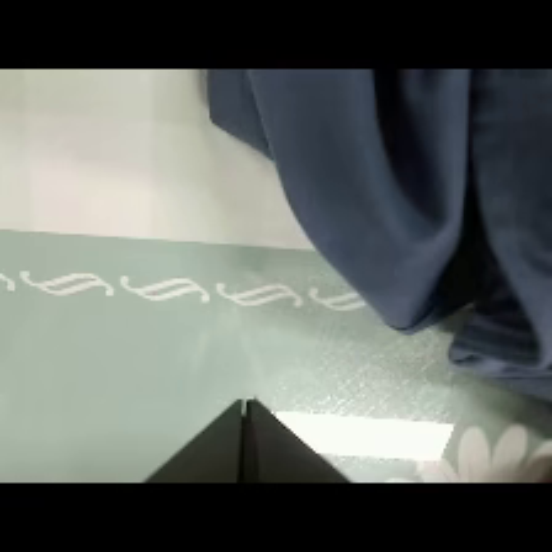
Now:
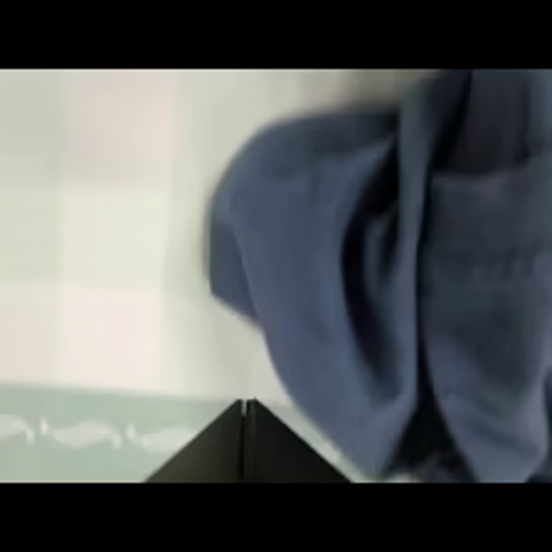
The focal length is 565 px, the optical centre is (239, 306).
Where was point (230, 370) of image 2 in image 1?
[234, 213]
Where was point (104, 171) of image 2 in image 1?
out of view
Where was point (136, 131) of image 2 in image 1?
out of view
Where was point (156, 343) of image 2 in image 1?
[147, 180]
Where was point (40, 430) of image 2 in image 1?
[20, 277]
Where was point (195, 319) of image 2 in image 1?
[193, 150]
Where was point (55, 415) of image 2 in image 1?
[37, 262]
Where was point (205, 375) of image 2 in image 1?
[205, 218]
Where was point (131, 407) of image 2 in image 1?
[123, 255]
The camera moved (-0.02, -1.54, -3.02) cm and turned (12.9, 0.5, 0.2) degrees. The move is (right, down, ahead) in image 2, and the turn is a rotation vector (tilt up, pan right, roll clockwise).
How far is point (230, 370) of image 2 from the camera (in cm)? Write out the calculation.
Match in image 1: (234, 213)
Lens distortion: small
With the camera's turn undone = (234, 213) rotated by (-12.9, -0.5, -0.2) degrees = (229, 341)
Parallax in y = 341 - 370 = -29 px
Pixels from centre = 341 - 306 = 35 px
Depth = (focal length * move down - pixels from centre * move ahead) / parallax = (565 * (-1.54) - 35 * (-3.02)) / (-29) = (-870.1 - (-105.7)) / (-29) = -764.4 / (-29) = 26.4 cm
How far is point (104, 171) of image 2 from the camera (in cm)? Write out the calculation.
Match in image 1: out of view, so can't triangulate
Depth by eye ~ 23.0 cm
